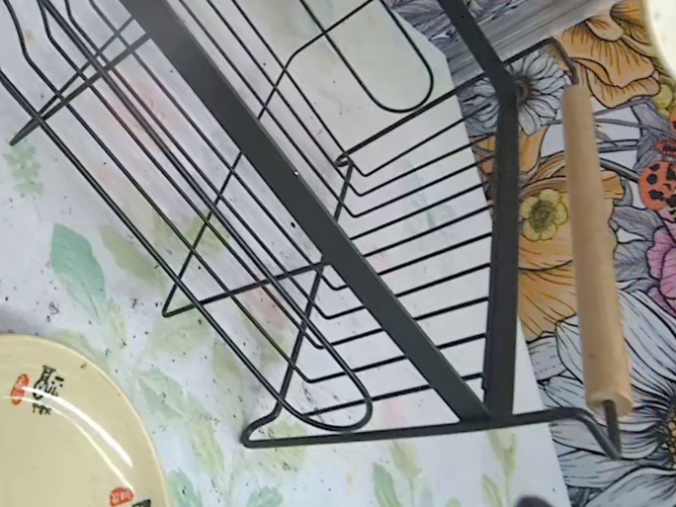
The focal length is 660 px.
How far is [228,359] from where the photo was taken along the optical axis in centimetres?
42.6

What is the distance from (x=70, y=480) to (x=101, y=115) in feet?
0.668

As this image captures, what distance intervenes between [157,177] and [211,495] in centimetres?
18.0

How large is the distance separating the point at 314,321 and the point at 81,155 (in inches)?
8.67

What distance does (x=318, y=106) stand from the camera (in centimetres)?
63.0

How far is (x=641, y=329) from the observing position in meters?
0.861

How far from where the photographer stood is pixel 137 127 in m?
0.415

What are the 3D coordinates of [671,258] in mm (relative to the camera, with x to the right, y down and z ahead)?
(353, -4, 855)

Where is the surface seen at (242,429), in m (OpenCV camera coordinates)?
(-0.063, 0.098, 0.419)

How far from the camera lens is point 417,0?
909 millimetres

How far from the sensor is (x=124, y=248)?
378 millimetres

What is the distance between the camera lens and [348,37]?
73.1 cm

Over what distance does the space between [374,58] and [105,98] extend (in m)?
0.434

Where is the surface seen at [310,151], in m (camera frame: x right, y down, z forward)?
(-0.029, -0.085, 0.587)

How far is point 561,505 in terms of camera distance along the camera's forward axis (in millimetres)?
777

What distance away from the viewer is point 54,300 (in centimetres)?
32.8

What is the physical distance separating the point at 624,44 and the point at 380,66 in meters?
0.336
